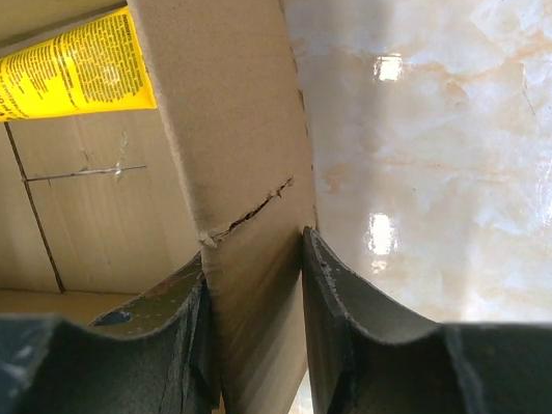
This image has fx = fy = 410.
- fingertip plane to the box near 74,213 (cm): 6.8
- the box near 74,213 horizontal side vs hand: left
